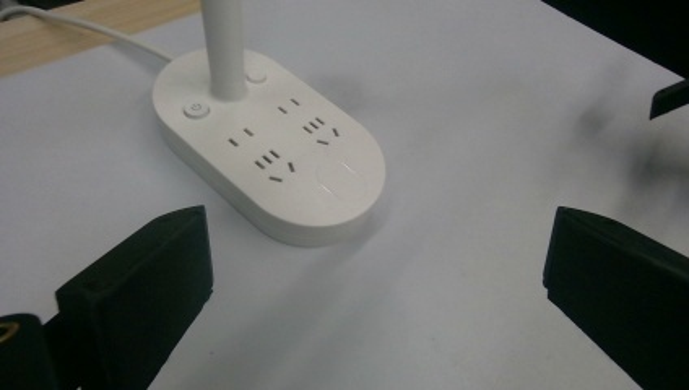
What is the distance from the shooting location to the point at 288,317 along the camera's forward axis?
0.677 ft

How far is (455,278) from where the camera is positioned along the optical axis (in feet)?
0.790

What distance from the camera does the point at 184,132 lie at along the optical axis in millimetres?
222

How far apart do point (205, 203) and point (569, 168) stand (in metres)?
0.313

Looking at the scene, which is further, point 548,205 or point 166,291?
point 548,205

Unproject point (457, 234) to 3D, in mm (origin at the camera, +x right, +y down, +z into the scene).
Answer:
(83, 29, 260)

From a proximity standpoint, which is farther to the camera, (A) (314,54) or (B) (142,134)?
(A) (314,54)

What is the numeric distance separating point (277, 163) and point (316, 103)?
0.061 metres

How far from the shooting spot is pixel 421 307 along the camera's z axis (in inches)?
8.87

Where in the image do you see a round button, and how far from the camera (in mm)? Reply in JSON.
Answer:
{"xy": [195, 108], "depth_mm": 229}

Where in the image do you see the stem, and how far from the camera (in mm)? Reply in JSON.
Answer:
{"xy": [223, 49], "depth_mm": 207}

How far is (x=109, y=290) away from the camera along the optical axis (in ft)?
0.188

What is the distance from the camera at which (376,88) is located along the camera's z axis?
325mm

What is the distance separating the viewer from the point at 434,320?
0.222 metres

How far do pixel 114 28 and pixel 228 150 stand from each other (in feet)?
0.725

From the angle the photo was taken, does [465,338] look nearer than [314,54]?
Yes

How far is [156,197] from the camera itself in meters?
0.228

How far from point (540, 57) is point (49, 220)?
483 mm

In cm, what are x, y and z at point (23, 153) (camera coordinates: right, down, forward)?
(-20.7, -2.7, 22.5)
